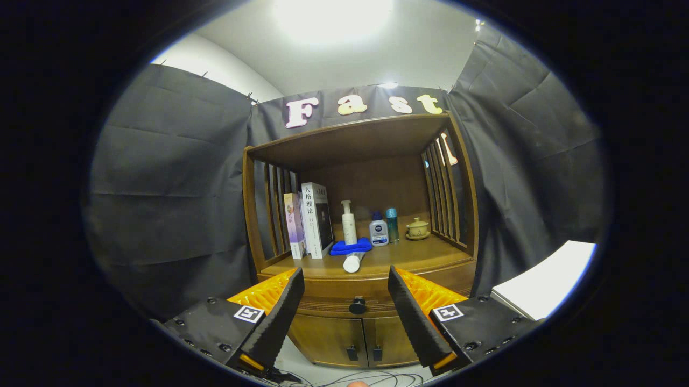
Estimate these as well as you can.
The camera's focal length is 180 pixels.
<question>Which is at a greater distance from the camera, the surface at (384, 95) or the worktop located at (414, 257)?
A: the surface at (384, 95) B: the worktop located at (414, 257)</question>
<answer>A</answer>
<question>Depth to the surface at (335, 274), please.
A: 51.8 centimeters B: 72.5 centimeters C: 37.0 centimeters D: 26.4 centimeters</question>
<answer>C</answer>
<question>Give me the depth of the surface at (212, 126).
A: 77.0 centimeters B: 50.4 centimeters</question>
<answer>A</answer>
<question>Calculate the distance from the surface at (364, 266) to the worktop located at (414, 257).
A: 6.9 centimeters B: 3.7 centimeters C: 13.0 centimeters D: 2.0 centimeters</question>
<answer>C</answer>
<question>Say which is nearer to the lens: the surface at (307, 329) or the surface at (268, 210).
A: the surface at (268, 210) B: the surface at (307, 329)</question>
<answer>B</answer>
